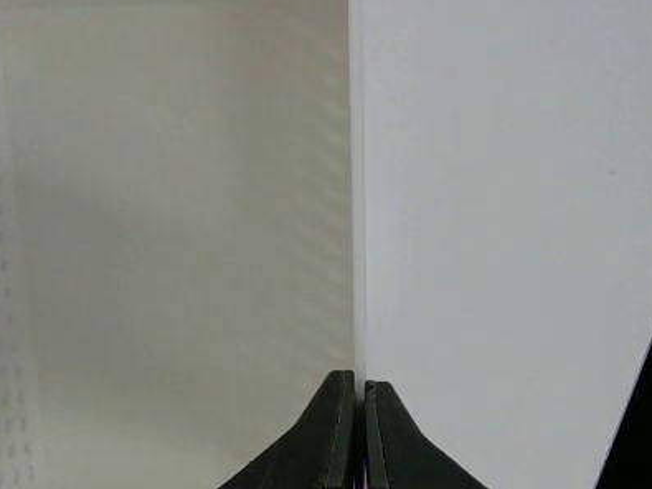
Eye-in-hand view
Which object, the point at (603,357) or the point at (193,101), has more distance to the camera? Answer: The point at (603,357)
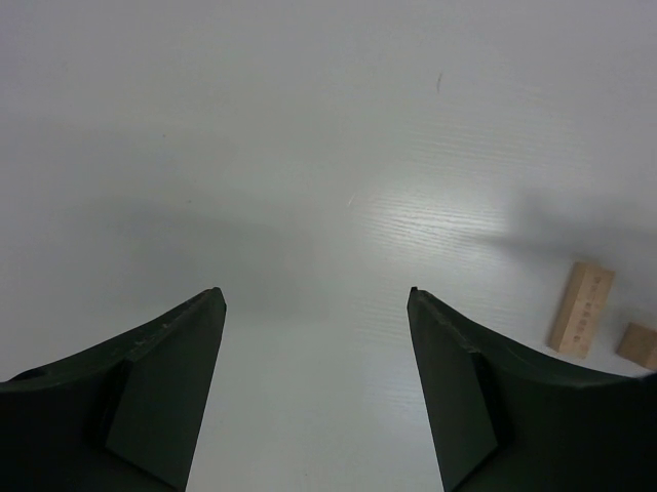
Which object, the point at (166,337) or the point at (64,177), has more distance to the camera? Answer: The point at (64,177)
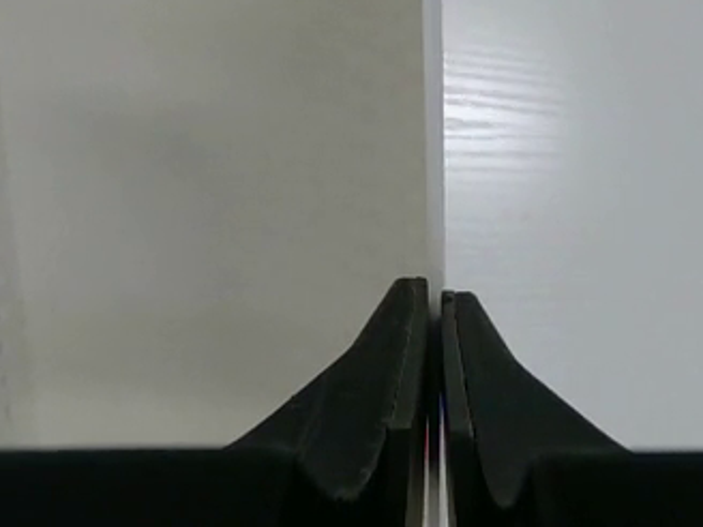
Which object, the point at (301,56) or the point at (138,386), has more distance to the camera? Answer: The point at (138,386)
